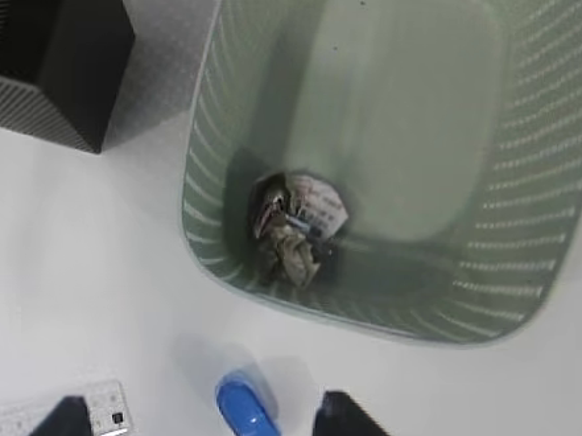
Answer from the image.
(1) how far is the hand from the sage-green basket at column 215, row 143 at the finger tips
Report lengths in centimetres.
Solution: 21.0 cm
